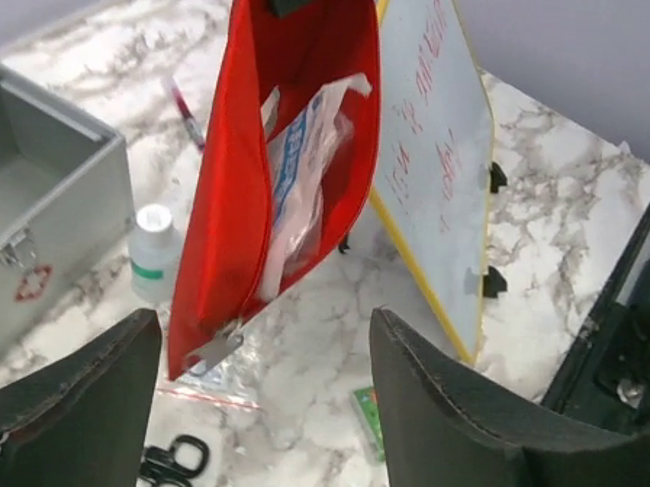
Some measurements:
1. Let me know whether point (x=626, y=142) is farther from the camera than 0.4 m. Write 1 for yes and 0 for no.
1
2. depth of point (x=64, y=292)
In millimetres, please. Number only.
501
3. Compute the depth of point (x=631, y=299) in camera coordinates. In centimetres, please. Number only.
61.5
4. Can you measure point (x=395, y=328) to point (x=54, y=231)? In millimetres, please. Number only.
389
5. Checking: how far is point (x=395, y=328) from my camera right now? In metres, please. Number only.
0.129
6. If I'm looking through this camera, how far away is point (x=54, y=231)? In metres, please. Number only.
0.440
